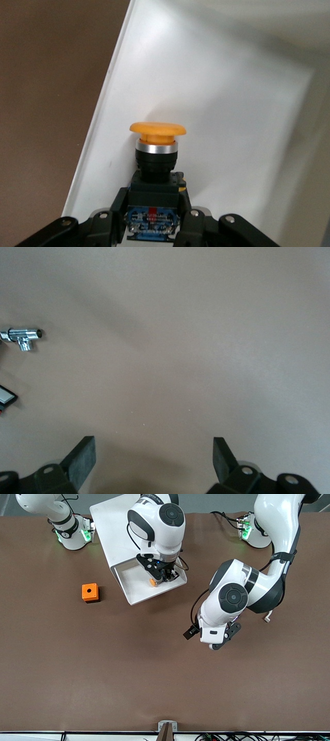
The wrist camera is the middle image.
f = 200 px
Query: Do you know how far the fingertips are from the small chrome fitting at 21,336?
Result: Distance is 0.309 metres.
